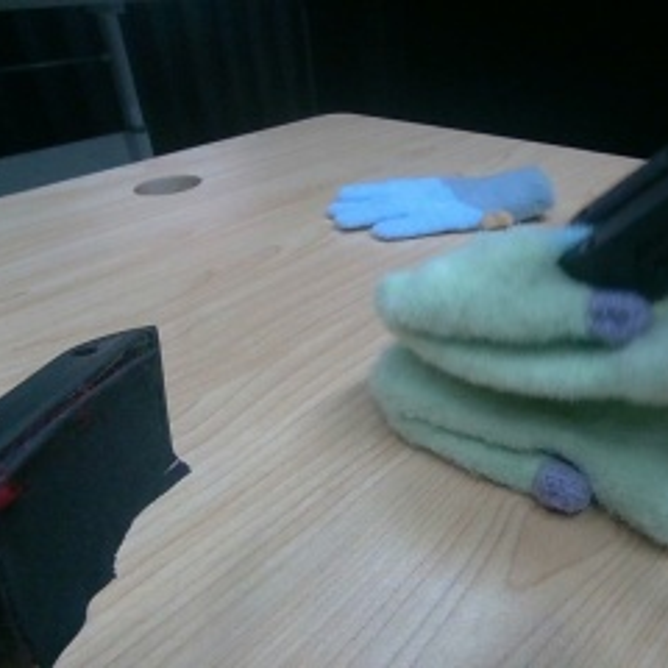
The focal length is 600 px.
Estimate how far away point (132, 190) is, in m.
0.449
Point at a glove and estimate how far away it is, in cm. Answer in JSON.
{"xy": [432, 204], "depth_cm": 35.8}
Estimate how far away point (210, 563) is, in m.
0.159
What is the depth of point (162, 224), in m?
0.383
